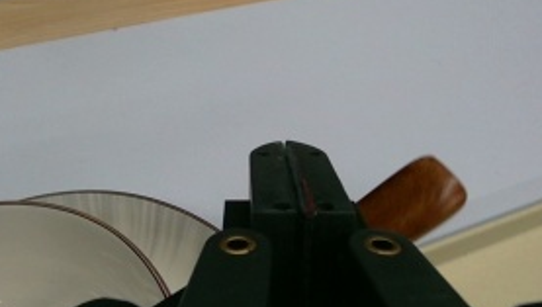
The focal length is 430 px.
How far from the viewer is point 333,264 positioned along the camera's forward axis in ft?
0.264

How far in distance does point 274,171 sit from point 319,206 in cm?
1.7

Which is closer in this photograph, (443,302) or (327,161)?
(443,302)

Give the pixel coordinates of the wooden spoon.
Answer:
(415,196)

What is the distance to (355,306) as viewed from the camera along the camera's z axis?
0.239 feet

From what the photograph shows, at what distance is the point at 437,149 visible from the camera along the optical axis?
268 mm

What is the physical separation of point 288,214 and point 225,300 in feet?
0.079

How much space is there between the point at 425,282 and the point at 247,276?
2.6 centimetres

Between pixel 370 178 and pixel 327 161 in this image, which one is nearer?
pixel 327 161

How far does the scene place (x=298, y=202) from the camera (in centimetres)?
8.4

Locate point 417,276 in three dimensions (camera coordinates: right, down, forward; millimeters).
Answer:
(22, 19, 65)

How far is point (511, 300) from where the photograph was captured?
21.5 centimetres

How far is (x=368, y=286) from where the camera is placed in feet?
0.214

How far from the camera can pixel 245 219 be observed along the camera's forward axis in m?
0.087

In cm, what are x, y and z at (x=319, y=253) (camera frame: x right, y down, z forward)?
(0.9, 1.9, 8.0)

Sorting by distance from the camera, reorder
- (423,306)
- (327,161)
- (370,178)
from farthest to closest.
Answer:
(370,178) → (327,161) → (423,306)

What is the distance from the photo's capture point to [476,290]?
21.3cm
